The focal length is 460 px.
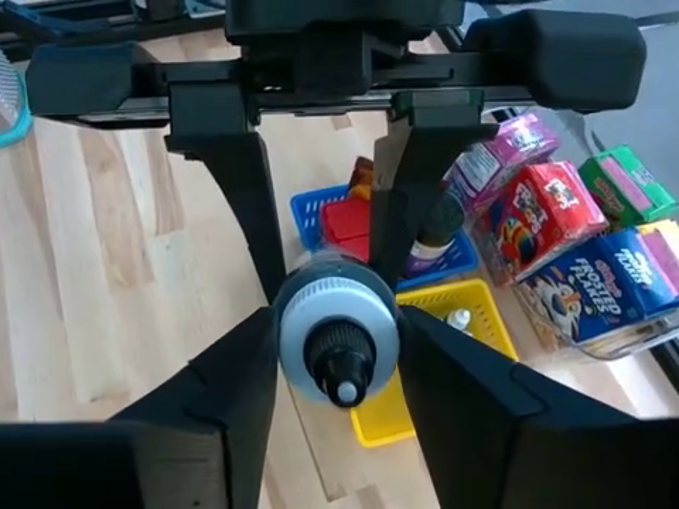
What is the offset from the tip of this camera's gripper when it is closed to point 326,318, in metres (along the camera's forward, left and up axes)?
(-0.011, 0.005, 0.004)

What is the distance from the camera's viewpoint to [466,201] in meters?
0.455

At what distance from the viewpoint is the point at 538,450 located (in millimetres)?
57

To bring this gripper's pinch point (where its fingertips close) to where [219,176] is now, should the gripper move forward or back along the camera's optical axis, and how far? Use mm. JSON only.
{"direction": "forward", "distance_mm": 37}

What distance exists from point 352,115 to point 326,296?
50.2cm

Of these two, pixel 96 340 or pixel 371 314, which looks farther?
pixel 96 340

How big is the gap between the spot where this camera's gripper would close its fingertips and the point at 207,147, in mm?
74

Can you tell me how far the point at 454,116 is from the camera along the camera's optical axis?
148mm

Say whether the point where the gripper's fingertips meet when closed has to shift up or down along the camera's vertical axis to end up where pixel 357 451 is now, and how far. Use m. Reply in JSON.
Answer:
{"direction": "down", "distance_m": 0.152}

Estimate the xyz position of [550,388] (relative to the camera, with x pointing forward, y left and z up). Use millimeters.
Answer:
(69, -31, -19)

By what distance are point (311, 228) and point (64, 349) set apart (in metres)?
0.248

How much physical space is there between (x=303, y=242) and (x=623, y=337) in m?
0.274

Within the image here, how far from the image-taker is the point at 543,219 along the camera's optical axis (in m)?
0.404

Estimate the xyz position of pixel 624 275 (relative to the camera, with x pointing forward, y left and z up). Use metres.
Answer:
(0.370, -0.218, -0.016)

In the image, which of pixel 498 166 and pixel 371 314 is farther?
pixel 498 166

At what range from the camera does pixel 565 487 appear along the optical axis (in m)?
0.052

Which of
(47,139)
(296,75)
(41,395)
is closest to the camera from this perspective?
(296,75)

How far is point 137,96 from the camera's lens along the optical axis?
0.446ft

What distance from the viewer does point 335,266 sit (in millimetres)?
114

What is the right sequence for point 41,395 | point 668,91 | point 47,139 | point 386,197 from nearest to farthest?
point 386,197, point 41,395, point 47,139, point 668,91

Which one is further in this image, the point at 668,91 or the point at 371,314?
the point at 668,91

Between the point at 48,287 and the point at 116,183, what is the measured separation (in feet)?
0.423

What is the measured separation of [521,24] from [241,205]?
103 millimetres

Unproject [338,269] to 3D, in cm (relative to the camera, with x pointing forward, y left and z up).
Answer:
(11.2, 0.0, -0.4)

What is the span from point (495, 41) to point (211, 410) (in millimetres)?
147

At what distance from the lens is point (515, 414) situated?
62 mm

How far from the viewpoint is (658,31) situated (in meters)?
2.241
